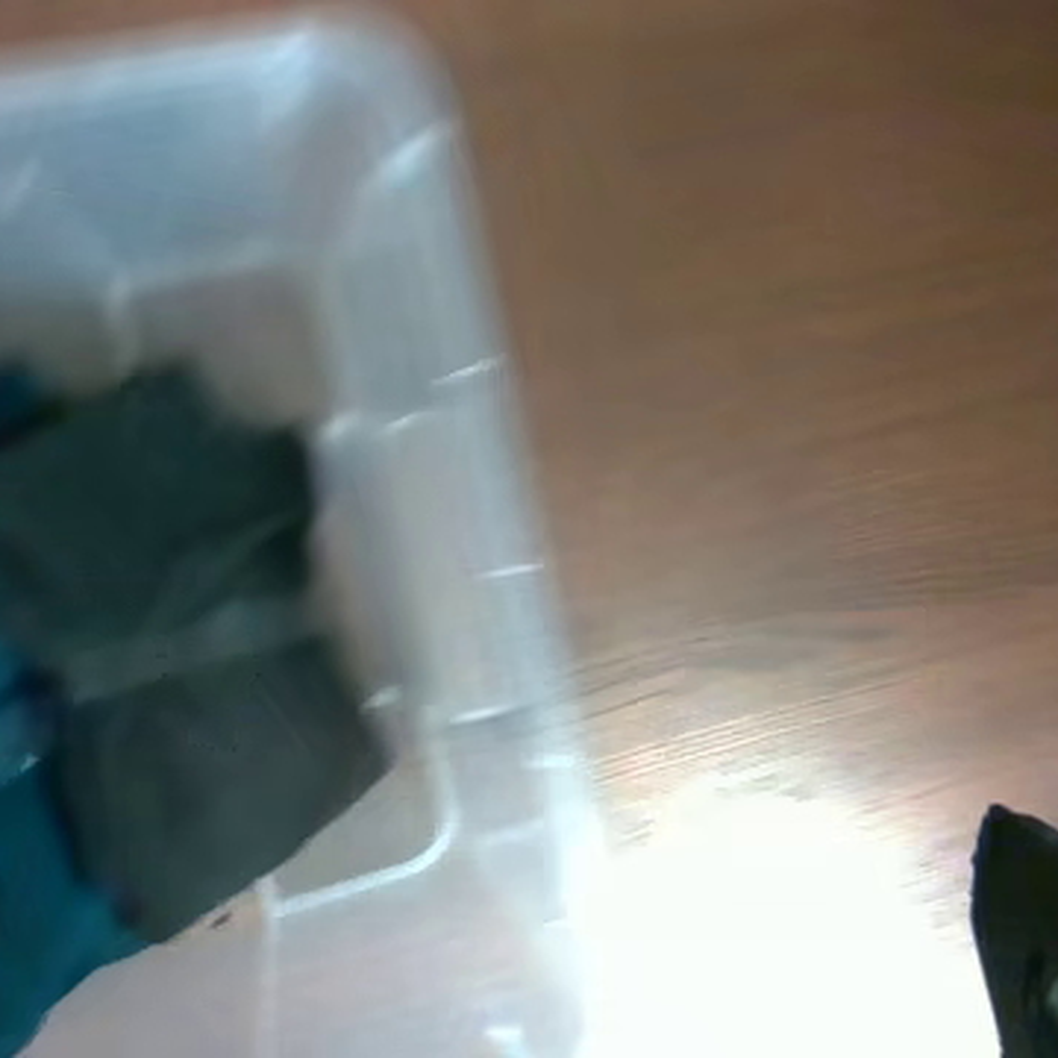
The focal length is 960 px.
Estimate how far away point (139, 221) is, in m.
0.30
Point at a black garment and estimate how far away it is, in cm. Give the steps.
Position in the image: (113, 545)
Endpoints: (52, 427), (307, 840)
Span in pixels = sqrt((307 - 52)**2 + (840 - 427)**2) = 485 px
Real span ~ 14.5 cm
Distance = focal length * real span / span in pixels = 960 * 14.5 / 485 = 28.7 cm
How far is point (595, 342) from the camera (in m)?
0.39
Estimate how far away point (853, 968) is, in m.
0.42
